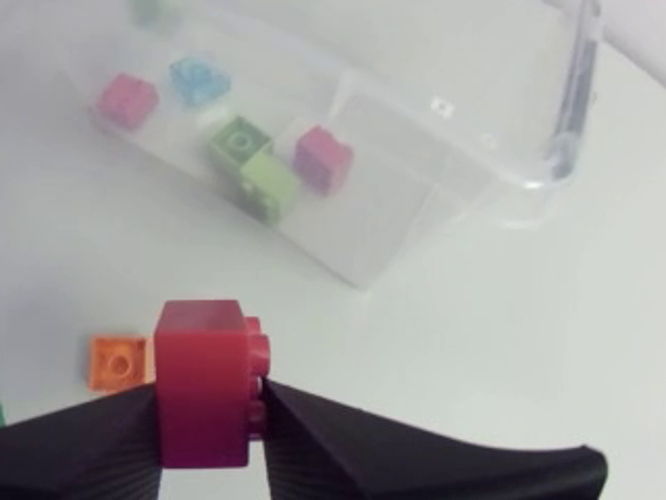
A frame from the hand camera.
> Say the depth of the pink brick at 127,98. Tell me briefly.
The range from the camera to the pink brick at 127,98 is 23.8 cm.
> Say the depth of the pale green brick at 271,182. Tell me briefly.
The range from the camera to the pale green brick at 271,182 is 23.6 cm.
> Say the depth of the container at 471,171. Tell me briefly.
The range from the camera to the container at 471,171 is 12.3 cm.
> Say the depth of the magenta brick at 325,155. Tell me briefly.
The range from the camera to the magenta brick at 325,155 is 18.4 cm.
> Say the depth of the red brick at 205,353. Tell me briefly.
The range from the camera to the red brick at 205,353 is 9.3 cm.
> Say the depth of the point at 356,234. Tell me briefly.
The range from the camera to the point at 356,234 is 22.9 cm.
